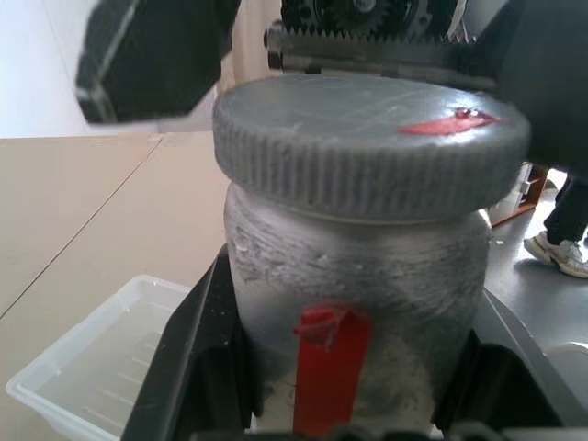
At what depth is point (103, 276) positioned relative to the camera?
327mm

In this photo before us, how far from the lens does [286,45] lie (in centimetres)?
10.5

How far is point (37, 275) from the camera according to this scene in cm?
32.7

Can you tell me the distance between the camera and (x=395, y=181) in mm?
49

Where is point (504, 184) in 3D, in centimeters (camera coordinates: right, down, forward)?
(3.2, -0.6, 5.5)

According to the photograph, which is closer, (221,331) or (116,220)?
(221,331)

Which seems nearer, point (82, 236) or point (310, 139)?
point (310, 139)

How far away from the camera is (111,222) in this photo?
0.409m

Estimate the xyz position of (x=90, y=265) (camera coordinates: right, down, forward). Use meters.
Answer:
(-0.193, 0.041, 0.341)

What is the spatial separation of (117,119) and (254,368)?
53 mm

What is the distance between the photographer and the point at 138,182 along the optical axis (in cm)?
50.1

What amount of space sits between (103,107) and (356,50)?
68 mm

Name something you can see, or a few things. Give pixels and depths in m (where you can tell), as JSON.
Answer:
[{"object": "lid", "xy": [367, 138]}, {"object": "jar", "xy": [350, 277], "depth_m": 0.053}, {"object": "box", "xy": [102, 359]}]

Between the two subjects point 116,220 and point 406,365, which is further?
point 116,220

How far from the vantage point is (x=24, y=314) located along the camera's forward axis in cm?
28.5

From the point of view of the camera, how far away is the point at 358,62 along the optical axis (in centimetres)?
10.1

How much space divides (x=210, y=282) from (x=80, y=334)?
0.198m
